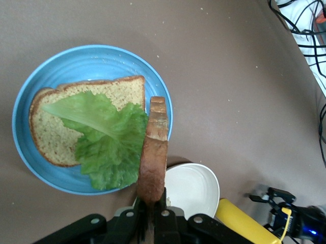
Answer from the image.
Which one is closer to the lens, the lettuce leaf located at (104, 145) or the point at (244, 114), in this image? lettuce leaf located at (104, 145)
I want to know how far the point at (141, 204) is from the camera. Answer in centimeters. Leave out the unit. 13.2
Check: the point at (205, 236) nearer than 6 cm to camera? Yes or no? no
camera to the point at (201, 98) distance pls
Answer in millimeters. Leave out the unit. 356
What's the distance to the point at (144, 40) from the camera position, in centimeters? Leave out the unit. 27.9
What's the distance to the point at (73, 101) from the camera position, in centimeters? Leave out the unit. 21.9
